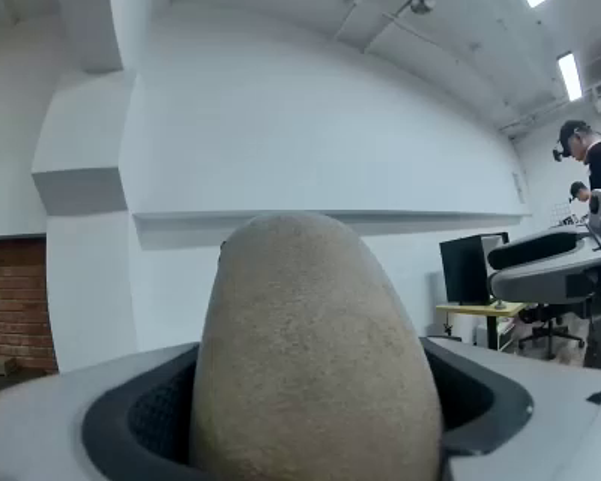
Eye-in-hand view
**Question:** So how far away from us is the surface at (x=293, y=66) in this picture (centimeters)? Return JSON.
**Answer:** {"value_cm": 132}

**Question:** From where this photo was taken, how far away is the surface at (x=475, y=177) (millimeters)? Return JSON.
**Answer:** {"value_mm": 2095}

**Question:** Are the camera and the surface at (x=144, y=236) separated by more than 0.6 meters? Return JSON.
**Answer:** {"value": true}

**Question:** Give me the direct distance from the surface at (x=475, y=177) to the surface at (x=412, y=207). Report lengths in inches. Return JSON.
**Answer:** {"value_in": 54}

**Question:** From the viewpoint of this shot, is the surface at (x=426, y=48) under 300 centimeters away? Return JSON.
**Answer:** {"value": true}

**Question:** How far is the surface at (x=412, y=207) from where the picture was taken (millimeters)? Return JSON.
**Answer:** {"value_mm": 1529}

